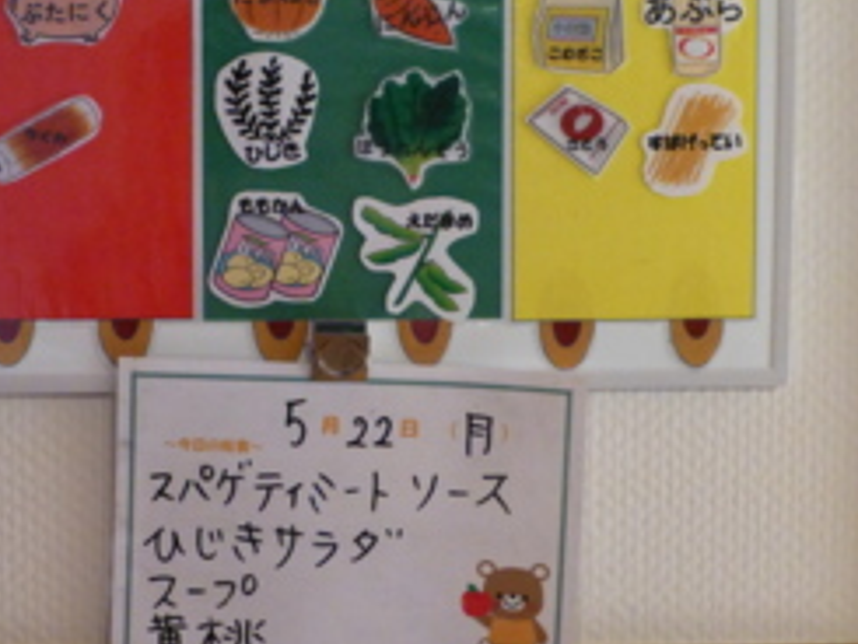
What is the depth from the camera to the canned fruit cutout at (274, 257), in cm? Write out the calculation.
Edge pixels: (216, 249), (338, 249)
Physical size parallel to the image plane: about 7.4 cm
Size in the image = 338 - 216 = 122 px
Focal length: about 1410 px
Depth = focal length * physical size / size in the image = 1410 * 7.4 / 122 = 85.5 cm
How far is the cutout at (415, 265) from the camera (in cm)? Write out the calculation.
Edge pixels: (353, 221), (479, 221)
Physical size parallel to the image plane: about 7.7 cm
Size in the image = 479 - 353 = 126 px
Depth = focal length * physical size / size in the image = 1410 * 7.7 / 126 = 86.2 cm
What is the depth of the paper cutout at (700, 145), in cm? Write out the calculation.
Edge pixels: (693, 84), (693, 194)
Physical size parallel to the image plane: about 6.8 cm
Size in the image = 194 - 84 = 110 px
Depth = focal length * physical size / size in the image = 1410 * 6.8 / 110 = 87.2 cm
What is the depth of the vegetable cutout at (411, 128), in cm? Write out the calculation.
Edge pixels: (413, 68), (413, 187)
Physical size parallel to the image plane: about 7.3 cm
Size in the image = 187 - 68 = 119 px
Depth = focal length * physical size / size in the image = 1410 * 7.3 / 119 = 86.5 cm
